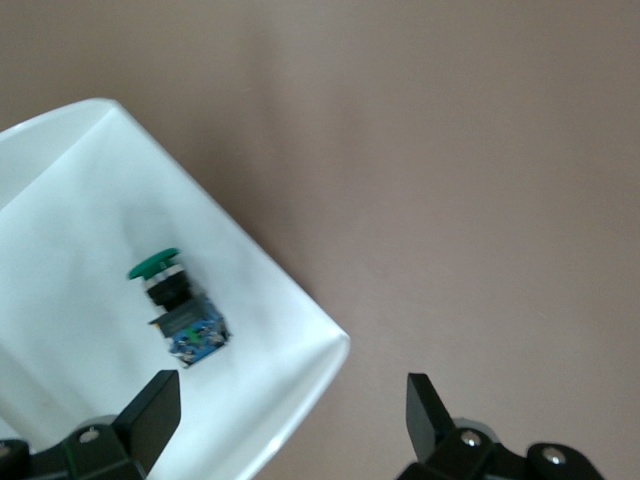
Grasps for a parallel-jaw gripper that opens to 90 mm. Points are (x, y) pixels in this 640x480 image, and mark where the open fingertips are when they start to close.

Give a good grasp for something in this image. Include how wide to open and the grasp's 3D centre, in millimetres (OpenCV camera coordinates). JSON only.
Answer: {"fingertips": [[151, 327], [219, 282]], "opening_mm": 61, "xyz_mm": [-103, 48, 289]}

